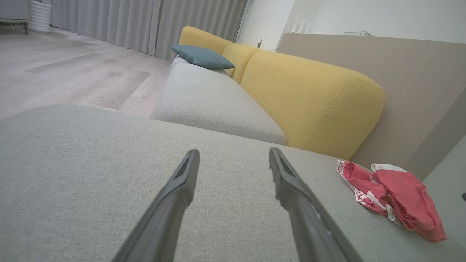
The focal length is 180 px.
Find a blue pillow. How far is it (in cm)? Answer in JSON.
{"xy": [199, 56], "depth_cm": 159.7}
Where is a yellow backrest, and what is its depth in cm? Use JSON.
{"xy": [321, 99], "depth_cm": 71.5}
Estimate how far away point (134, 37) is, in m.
3.103
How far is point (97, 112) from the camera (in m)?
0.397
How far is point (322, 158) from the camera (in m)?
0.580
